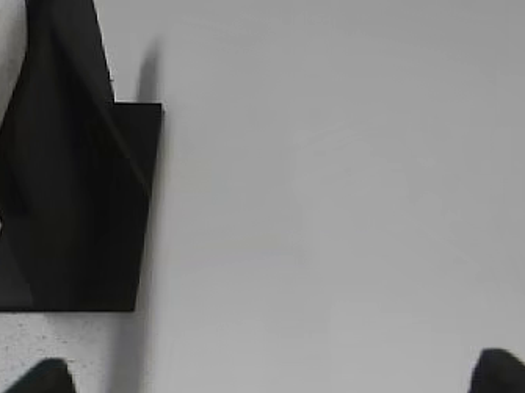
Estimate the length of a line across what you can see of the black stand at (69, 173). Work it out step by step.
True size ≈ 16.7 cm
Edges: (50, 310), (93, 7)
Apparent size = √((93 - 50)² + (310 - 7)²) = 306 px
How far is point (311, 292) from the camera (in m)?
0.402
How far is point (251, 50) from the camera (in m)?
0.525
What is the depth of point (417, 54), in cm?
52.5
